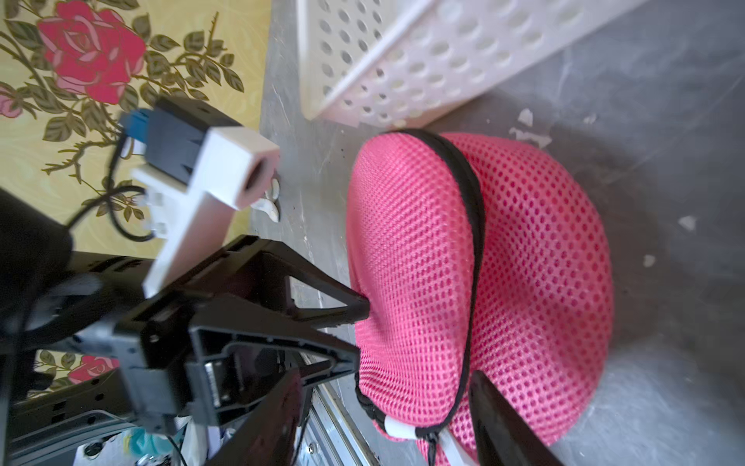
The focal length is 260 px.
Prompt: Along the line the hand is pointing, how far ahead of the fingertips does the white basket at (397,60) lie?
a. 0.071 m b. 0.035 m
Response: a

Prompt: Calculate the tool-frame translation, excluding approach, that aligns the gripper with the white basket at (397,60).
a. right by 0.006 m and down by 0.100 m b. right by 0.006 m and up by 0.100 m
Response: b

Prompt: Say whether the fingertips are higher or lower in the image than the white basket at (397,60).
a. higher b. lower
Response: b

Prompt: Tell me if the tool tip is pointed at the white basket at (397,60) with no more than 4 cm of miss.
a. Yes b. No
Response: b

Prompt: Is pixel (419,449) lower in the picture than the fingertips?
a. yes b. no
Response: a

